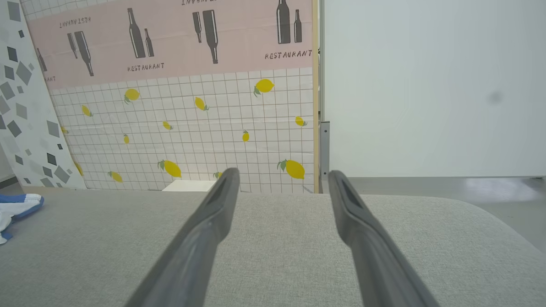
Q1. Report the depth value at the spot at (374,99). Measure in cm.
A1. 96.0

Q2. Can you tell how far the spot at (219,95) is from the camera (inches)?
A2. 36.2

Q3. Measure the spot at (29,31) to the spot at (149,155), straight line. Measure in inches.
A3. 29.2

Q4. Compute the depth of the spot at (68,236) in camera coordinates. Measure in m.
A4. 0.380

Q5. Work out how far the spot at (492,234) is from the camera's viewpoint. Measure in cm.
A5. 31.3

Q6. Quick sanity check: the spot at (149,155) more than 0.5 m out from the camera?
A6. yes

